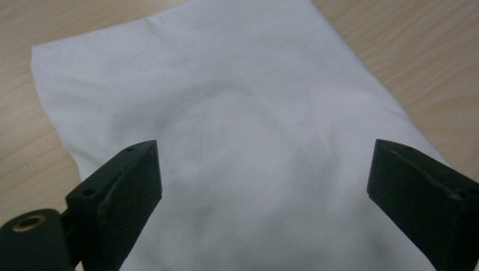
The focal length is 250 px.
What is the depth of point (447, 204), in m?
0.061
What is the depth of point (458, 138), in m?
0.135
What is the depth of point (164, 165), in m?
0.136
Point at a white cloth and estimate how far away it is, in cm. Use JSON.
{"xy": [228, 78], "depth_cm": 15.0}
